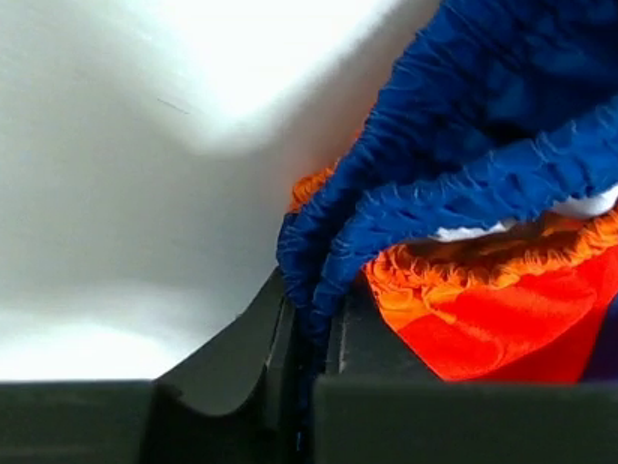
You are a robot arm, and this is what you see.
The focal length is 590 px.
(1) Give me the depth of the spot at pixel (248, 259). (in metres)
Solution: 0.155 metres
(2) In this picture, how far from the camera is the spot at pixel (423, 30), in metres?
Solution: 0.107 metres
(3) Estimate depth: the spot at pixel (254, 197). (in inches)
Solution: 5.5 inches
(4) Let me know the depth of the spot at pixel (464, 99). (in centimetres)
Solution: 11.1 centimetres
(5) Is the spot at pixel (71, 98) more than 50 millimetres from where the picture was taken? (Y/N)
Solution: Y
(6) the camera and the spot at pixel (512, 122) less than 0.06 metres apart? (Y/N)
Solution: N
